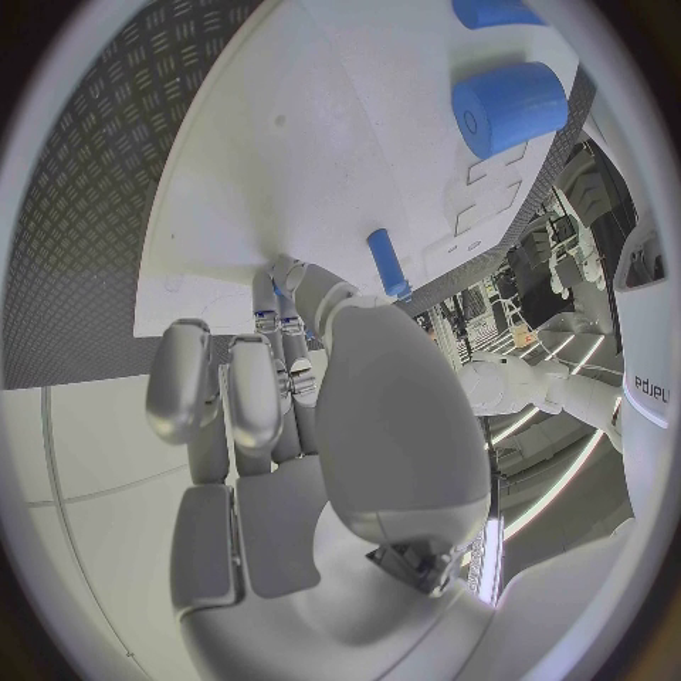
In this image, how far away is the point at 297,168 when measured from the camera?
8.0cm

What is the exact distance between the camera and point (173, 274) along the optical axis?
0.332ft

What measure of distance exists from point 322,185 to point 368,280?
14.5cm

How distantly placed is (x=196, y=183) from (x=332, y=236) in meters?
0.098

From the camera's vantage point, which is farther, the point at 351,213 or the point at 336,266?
the point at 336,266

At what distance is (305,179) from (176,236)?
0.252ft

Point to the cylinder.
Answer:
[510, 108]

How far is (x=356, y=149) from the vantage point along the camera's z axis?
0.261ft

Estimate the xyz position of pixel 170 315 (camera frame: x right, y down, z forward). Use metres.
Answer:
(-0.147, -0.017, 0.136)

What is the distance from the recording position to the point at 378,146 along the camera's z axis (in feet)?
0.263

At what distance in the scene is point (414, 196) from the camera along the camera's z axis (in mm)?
122

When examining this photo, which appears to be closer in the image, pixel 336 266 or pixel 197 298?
pixel 197 298

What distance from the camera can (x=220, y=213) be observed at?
0.083m

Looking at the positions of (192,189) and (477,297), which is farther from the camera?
(477,297)

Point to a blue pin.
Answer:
(386,264)

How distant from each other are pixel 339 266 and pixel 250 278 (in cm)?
8.4

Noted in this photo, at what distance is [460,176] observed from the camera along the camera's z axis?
0.104m

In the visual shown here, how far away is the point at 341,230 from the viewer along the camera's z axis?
135mm

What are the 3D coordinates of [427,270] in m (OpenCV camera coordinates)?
(0.146, -0.086, 0.268)
